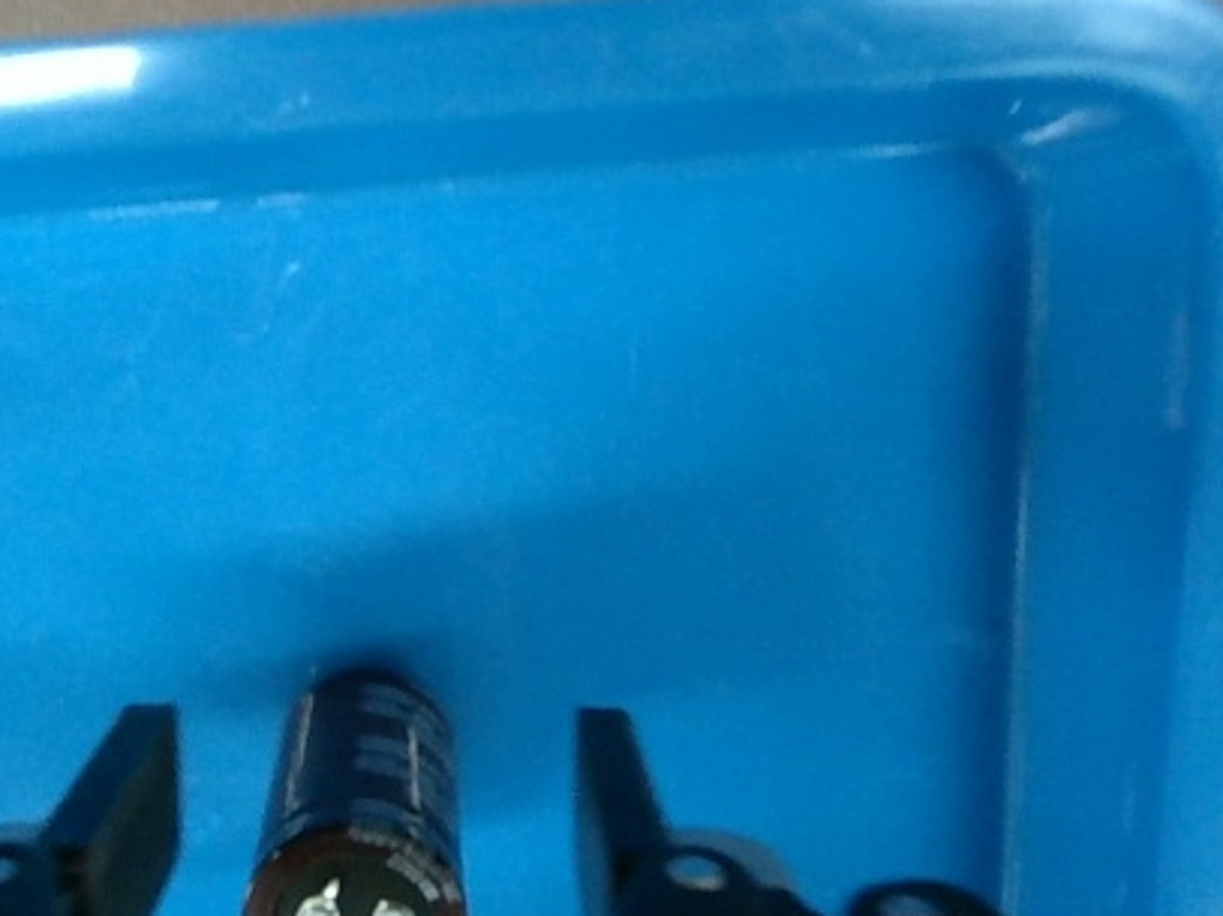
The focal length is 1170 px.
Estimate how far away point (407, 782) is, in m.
0.167
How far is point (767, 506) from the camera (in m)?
0.193
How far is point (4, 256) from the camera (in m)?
0.180
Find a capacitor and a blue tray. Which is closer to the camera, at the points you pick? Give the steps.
Capacitor: pixel (353, 911), depth ≈ 15.3 cm
Blue tray: pixel (785, 370), depth ≈ 18.7 cm
Depths: 15.3 < 18.7
Answer: capacitor
